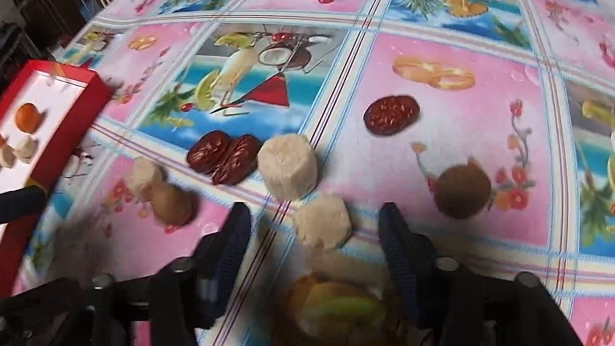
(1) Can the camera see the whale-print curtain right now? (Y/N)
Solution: N.
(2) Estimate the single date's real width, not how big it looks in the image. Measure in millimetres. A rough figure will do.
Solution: 19 millimetres.
